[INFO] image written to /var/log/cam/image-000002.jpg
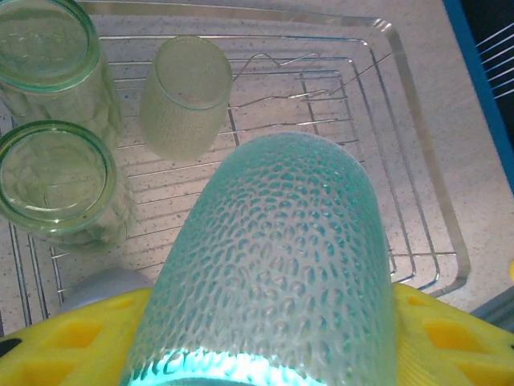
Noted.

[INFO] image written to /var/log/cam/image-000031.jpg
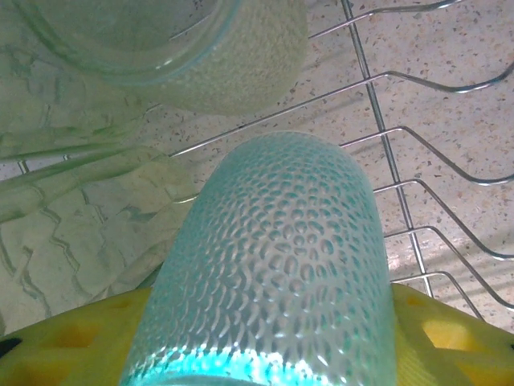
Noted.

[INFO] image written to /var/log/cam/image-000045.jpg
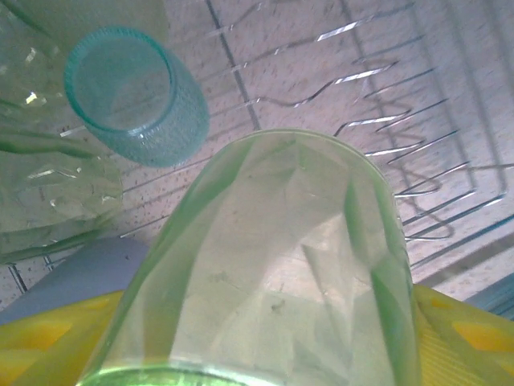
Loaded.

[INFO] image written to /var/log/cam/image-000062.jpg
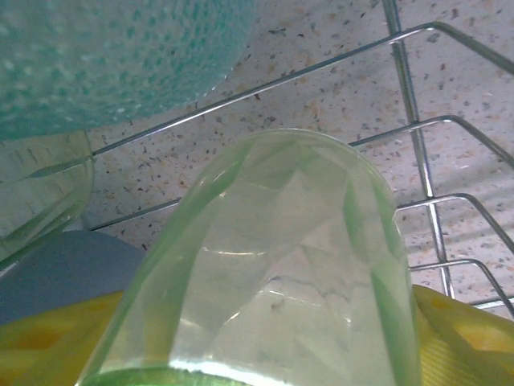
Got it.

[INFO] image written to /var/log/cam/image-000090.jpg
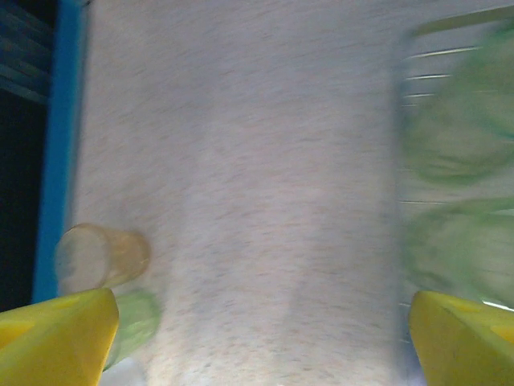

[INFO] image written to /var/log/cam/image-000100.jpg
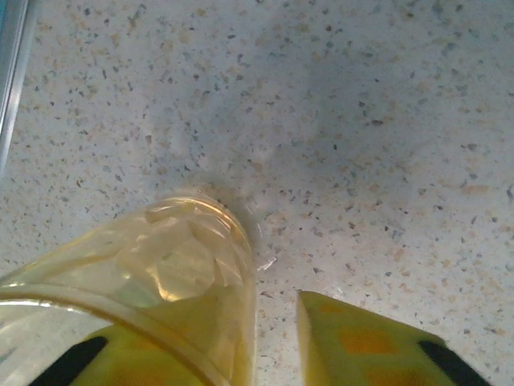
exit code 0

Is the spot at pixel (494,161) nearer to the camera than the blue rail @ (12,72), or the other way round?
the spot at pixel (494,161)
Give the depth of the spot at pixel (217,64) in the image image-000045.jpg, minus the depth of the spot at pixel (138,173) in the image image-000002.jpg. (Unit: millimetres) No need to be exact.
-57mm
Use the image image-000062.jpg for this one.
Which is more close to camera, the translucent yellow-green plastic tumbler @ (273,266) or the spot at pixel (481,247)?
the translucent yellow-green plastic tumbler @ (273,266)
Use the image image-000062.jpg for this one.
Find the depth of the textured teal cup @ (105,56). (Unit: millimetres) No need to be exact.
~48mm
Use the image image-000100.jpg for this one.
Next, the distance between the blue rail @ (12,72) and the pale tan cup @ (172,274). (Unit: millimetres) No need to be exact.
~113mm
